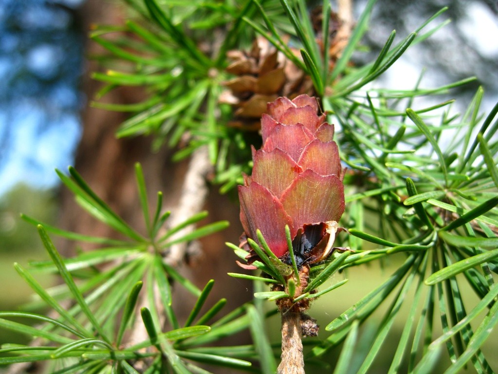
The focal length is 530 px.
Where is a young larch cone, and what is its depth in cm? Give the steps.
Location: (293, 183)
Opposite edges: (295, 98), (298, 265)
Size in the image = √((298 − 295)² + (265 − 98)²) = 167 px
Real size ≈ 2.7 cm
Distance from the camera = focal length × real size / size in the image = 530 × 2.7 / 167 = 8.6 cm
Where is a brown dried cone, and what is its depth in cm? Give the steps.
Location: (260, 82)
Opposite edges: (229, 123), (296, 51)
Size in the image = √((296 − 229)² + (123 − 51)²) = 98 px
Real size ≈ 2.3 cm
Distance from the camera = focal length × real size / size in the image = 530 × 2.3 / 98 = 12.4 cm
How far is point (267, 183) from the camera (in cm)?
8.5
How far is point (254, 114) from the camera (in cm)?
12.2
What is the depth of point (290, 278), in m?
0.084
